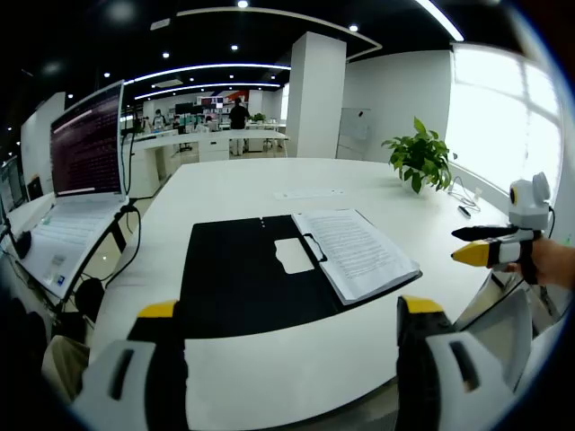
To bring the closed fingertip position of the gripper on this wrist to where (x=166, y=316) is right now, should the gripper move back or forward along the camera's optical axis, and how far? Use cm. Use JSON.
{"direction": "back", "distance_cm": 4.4}

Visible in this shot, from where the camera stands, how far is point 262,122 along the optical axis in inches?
195.32

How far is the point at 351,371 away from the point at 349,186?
0.73 metres

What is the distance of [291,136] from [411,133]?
191.7cm

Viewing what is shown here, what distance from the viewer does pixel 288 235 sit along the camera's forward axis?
17.83 inches

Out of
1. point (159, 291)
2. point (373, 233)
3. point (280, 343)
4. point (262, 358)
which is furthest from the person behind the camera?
point (373, 233)

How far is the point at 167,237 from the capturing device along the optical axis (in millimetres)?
401

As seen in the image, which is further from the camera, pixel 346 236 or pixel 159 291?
pixel 346 236

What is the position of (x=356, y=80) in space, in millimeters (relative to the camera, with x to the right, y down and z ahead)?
(1361, -2778, 2978)

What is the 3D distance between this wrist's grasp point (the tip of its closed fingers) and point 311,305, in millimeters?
193

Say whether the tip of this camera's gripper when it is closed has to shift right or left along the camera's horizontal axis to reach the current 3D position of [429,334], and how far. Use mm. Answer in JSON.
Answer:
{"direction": "right", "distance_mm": 60}

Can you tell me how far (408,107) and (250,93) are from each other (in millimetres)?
5726

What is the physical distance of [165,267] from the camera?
1.046ft

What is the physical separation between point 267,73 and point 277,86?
844 millimetres

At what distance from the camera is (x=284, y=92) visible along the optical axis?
5798 millimetres

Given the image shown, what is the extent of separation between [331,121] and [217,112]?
3.15m

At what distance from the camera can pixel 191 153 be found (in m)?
4.38

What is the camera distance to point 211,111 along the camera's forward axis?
4117mm

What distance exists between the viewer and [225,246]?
39.8 cm

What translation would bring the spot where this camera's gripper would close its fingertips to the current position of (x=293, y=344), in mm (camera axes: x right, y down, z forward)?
(1, 123, 107)

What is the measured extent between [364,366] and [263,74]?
7169mm

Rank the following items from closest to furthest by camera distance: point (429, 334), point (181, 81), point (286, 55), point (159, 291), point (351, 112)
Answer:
point (429, 334) → point (159, 291) → point (351, 112) → point (286, 55) → point (181, 81)

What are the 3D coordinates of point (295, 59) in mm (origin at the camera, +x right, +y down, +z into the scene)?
(90, -2669, 2423)

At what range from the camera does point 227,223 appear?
1.576 ft

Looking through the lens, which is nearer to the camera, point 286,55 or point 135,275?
point 135,275

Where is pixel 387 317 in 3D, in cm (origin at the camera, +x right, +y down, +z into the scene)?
(16.7, 17.4, 25.8)

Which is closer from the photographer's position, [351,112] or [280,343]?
[280,343]
